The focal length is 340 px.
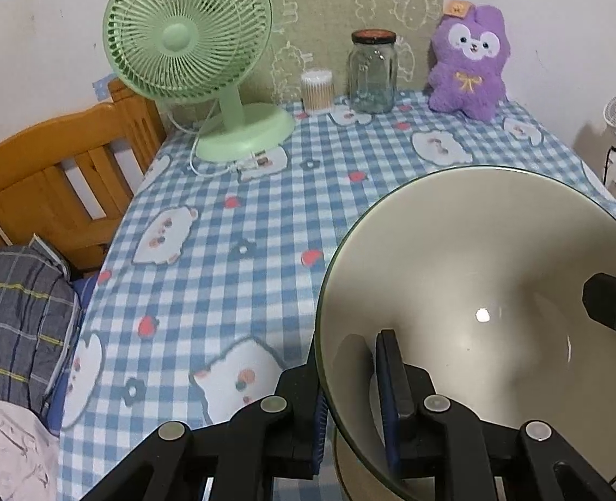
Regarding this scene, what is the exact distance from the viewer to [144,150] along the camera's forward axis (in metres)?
0.60

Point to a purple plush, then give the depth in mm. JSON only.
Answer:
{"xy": [469, 59], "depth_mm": 436}

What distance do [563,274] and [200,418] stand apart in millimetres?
265

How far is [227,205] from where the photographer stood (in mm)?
408

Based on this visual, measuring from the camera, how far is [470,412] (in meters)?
0.07

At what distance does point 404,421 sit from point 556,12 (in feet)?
2.60

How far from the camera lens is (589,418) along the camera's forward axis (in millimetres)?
82

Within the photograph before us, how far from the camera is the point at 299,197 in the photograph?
15.72 inches

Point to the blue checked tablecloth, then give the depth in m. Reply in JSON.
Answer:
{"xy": [217, 264], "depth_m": 0.344}

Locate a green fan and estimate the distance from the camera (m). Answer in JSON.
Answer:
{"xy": [183, 40], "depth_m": 0.303}

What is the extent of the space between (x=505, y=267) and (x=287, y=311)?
20.1 centimetres

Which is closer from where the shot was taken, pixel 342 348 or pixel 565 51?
pixel 342 348

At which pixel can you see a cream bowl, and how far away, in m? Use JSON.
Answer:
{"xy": [484, 264], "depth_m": 0.133}

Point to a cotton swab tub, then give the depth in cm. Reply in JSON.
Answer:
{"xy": [317, 89], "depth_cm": 50.5}

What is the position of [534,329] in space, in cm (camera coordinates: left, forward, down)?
(-10.4, 12.6, 3.7)

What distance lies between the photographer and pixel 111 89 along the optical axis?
19.54 inches

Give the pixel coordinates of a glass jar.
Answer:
(373, 70)

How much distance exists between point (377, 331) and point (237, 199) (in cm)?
32.8

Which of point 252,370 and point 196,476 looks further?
point 252,370

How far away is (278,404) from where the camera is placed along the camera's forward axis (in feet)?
0.26

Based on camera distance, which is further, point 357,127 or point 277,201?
point 357,127

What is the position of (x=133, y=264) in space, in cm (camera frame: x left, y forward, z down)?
(20.5, 35.5, 1.6)

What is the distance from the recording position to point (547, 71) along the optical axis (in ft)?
1.70
